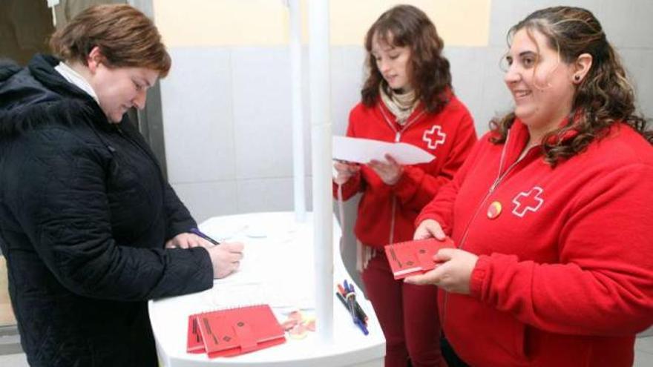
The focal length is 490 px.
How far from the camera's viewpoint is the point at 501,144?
1.17 meters

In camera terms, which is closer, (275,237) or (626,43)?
(275,237)

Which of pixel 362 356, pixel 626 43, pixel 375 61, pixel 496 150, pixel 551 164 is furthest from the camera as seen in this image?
pixel 626 43

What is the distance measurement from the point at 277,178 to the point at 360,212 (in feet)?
1.12

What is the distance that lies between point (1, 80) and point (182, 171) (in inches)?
32.9

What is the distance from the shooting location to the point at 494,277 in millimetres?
915

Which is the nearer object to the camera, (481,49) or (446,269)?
(446,269)

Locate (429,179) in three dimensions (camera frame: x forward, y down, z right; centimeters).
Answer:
(151, -1, 32)

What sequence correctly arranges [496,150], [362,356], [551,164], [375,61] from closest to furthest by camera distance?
[362,356], [551,164], [496,150], [375,61]

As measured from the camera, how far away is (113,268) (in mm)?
885

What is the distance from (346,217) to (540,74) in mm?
1099

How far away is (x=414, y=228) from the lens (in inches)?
62.9

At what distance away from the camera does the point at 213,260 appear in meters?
1.03

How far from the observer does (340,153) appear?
54.1 inches

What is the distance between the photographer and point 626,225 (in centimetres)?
82

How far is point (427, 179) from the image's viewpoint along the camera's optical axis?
1.50m

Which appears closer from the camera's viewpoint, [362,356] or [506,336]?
[362,356]

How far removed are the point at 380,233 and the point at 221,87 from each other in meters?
0.74

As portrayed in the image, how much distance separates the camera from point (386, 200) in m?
1.62

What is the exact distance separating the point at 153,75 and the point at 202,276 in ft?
1.41

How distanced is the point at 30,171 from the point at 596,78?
106cm

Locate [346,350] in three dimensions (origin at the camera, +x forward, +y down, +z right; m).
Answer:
(0.78, 0.27, 0.03)

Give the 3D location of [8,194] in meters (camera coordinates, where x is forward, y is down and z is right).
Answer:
(0.87, 0.02, -0.57)
